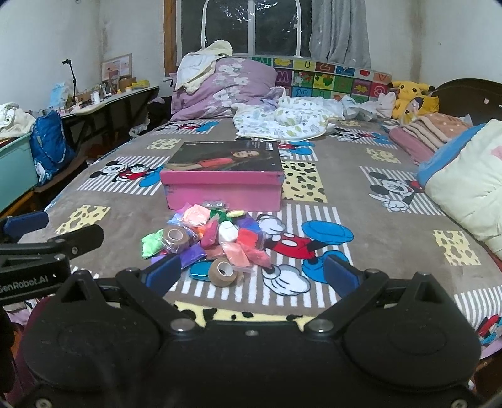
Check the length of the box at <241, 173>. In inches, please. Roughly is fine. 11 inches.
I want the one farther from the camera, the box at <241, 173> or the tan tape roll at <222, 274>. The box.
